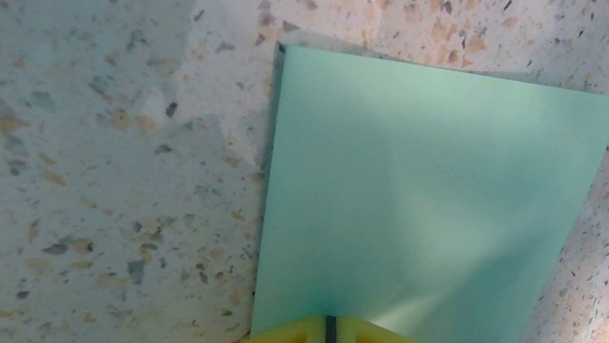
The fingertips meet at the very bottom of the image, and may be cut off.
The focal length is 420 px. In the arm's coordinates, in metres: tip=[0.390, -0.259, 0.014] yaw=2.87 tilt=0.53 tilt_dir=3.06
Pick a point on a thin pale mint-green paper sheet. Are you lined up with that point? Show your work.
Thin pale mint-green paper sheet: pixel (429, 187)
Spot straight below the gripper: (327, 331)
Offset right in the image ≈ 0.025 m
Offset up in the image ≈ 0.030 m
Image right, in the arm's axes = (cos(yaw), sin(yaw)) = (cos(2.87), sin(2.87)) = (-0.963, 0.268)
Image up, in the arm's axes = (-sin(yaw), cos(yaw)) = (-0.268, -0.963)
Move = offset right × image right + offset up × image up = 0.025 × (-0.963, 0.268) + 0.030 × (-0.268, -0.963) = (-0.032, -0.022) m
Target = tip + move = (0.390, -0.259) + (-0.032, -0.022) = (0.358, -0.281) m
Length of the move = √((-0.032)² + (-0.022)²) = 0.039 m
Lined up (within 0.02 m)? 0.039 ≥ 0.02, so no
